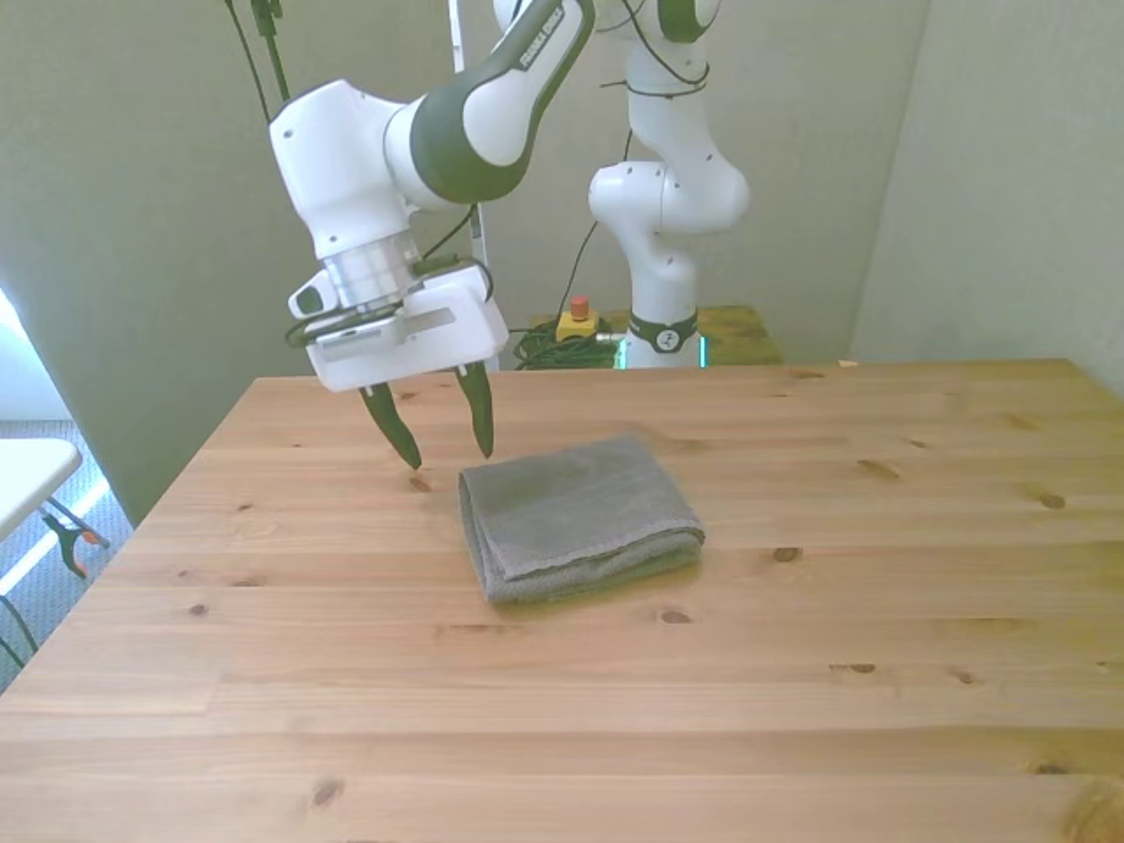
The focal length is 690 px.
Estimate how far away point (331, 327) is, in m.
0.651
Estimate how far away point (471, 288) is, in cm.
59.9
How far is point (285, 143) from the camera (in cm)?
55.7
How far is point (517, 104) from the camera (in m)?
0.566
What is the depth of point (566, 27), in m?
0.615
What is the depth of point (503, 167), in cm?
56.0
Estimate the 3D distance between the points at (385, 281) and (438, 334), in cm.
6.4
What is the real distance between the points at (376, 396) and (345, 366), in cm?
4.1
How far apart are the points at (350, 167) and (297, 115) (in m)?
0.054
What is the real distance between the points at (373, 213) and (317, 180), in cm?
5.0
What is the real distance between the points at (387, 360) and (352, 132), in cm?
19.9
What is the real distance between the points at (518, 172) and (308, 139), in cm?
17.0
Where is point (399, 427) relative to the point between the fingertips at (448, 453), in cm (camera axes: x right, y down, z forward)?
-4.9, -2.7, -0.3
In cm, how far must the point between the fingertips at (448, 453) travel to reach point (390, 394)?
8.3
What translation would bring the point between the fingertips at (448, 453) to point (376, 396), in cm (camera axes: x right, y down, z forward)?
-6.8, -5.8, -1.9
